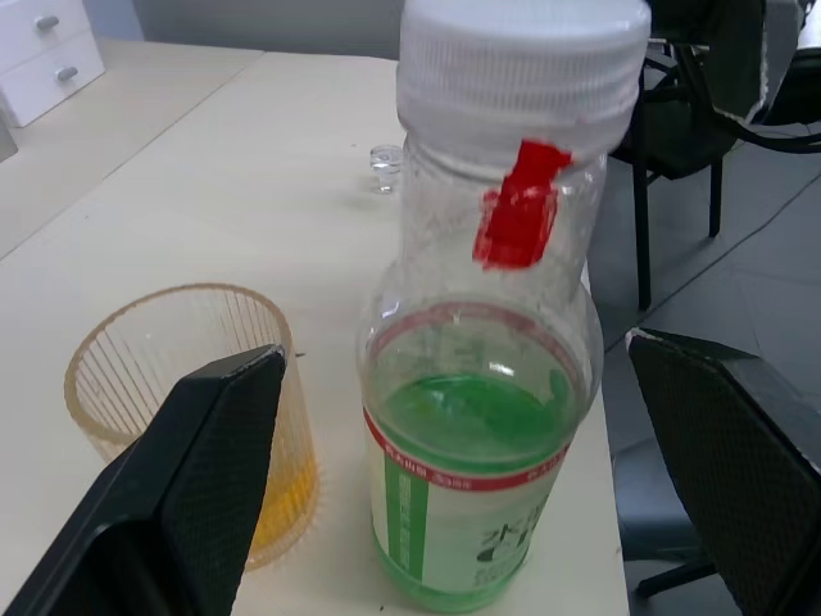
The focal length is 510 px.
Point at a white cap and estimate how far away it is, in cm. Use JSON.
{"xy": [497, 73], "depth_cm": 6.7}
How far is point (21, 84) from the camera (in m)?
0.481
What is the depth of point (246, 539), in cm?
7.5
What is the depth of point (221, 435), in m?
0.069
